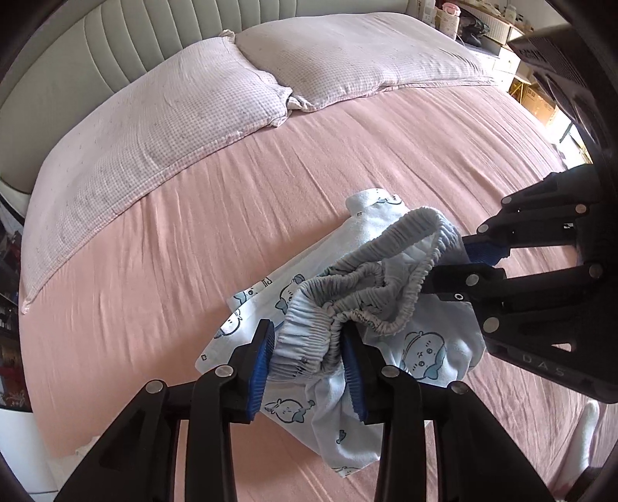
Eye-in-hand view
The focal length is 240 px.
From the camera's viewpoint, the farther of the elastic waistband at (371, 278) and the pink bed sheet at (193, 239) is the pink bed sheet.
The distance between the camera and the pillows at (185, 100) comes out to 9.8 inches.
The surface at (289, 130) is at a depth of 10.9 inches.
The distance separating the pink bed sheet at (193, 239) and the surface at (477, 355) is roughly 11.2 inches.
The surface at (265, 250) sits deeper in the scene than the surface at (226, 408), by 6.0 inches.
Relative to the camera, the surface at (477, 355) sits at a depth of 5.5 inches.
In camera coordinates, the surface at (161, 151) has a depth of 9.7 inches.
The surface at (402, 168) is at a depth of 9.3 inches.
